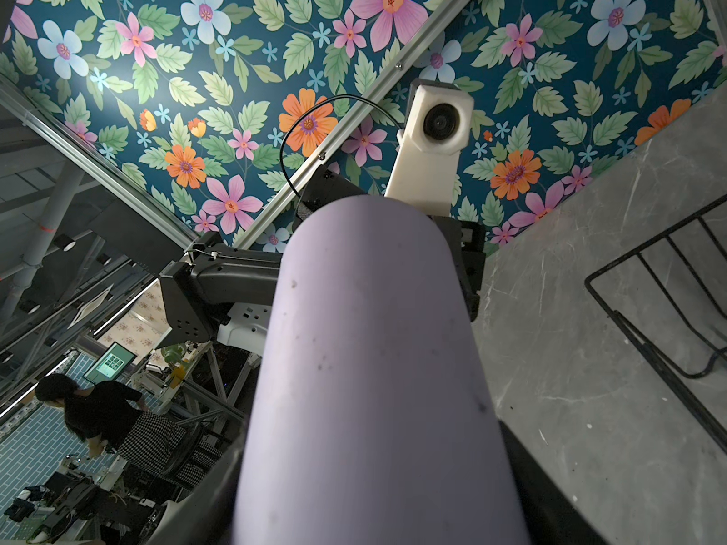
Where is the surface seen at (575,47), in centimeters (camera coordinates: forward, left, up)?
(52.1, -37.8, 37.7)

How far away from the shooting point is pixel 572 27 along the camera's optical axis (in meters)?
0.507

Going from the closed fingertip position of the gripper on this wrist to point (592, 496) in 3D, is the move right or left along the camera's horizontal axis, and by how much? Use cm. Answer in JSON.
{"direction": "right", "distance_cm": 22.0}

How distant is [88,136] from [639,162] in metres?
1.085

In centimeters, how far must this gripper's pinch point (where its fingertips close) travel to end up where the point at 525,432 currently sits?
37.3

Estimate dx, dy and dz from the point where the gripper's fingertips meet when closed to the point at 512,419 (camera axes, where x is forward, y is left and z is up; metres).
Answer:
(0.306, -0.195, -0.134)

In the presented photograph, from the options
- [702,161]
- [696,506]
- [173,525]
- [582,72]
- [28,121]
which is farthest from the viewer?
[28,121]

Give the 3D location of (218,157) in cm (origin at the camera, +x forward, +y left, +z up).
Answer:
(67.6, 31.7, 23.8)

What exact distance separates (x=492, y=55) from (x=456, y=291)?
616 millimetres

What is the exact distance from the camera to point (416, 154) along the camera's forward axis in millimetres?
193

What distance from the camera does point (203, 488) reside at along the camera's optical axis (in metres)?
0.076

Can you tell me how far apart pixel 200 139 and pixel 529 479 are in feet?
2.527

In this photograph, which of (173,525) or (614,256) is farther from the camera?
(614,256)

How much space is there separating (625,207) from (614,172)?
0.099 meters

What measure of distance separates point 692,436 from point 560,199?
0.498 m

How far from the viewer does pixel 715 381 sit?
0.901 ft

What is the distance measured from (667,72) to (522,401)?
0.615 metres

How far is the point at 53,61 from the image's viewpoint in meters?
0.616

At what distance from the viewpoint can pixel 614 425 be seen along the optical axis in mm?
315

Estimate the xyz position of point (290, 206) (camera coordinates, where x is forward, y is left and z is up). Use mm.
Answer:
(706, 165, 143)

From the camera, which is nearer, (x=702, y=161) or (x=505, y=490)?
(x=505, y=490)

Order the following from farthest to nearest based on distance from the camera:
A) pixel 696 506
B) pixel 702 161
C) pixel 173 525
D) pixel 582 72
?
pixel 582 72 → pixel 702 161 → pixel 696 506 → pixel 173 525

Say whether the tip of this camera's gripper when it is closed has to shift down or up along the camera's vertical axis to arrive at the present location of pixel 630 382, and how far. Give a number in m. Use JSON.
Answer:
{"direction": "down", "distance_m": 0.065}

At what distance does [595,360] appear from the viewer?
0.366 meters

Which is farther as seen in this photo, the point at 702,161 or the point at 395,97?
the point at 395,97

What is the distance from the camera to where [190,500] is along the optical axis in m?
0.072

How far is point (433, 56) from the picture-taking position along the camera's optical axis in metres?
0.552
